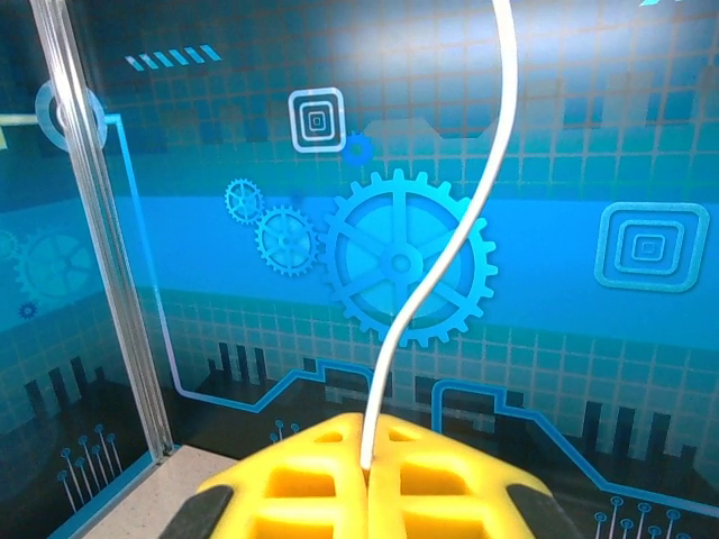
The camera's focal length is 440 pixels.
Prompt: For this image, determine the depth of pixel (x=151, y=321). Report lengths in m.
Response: Around 0.951 meters.

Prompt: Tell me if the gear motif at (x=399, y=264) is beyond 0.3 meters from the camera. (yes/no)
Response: Yes.

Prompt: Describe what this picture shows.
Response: A yellow gripper holds a white cable or cord in front of blue and teal panels printed with gears, nested squares and circuit-like lines, with a metal post at the left.

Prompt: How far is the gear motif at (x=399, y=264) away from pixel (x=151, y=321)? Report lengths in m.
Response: Around 0.590 meters.

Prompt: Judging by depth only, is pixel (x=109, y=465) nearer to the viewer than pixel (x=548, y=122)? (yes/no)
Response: No.

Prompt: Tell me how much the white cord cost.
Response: I can't tell what the cord cost from a photo.

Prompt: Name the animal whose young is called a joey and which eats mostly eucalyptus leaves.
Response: The koala.

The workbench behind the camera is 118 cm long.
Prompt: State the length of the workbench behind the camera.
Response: The workbench is 118 cm long.

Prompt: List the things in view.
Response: Yellow gripper fingers, a white cord, a metal post, a speckled pale surface and blue panels printed with gears and circuit-like lines.

